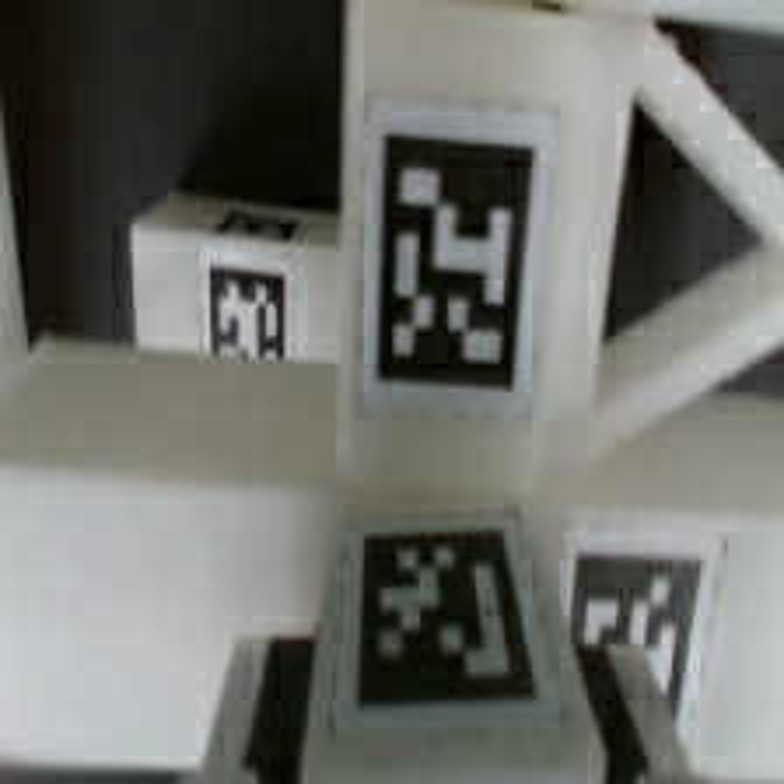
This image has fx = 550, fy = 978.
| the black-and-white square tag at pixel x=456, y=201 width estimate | 2.4 centimetres |
